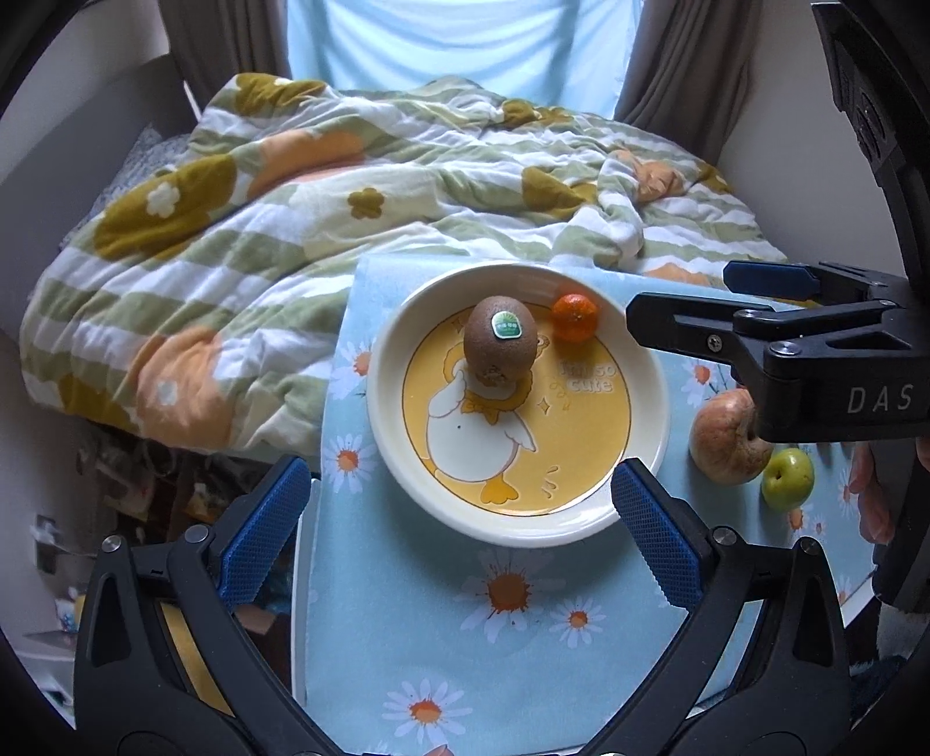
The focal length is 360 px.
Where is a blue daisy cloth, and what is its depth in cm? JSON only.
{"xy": [440, 639], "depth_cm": 16.1}
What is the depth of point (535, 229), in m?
0.614
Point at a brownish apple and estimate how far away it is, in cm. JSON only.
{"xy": [725, 445], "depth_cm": 18.2}
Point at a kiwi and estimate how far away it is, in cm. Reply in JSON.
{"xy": [499, 345], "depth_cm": 21.9}
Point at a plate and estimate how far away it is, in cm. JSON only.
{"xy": [515, 463], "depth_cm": 21.6}
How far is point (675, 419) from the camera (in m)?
0.244
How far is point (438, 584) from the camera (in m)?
0.180
